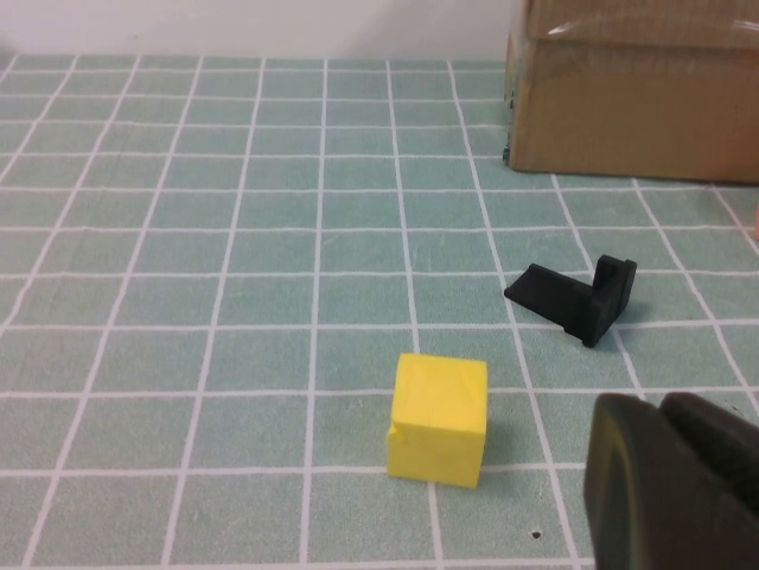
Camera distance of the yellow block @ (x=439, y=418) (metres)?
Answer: 0.258 metres.
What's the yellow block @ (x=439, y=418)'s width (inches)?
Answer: I'd estimate 1.3 inches.
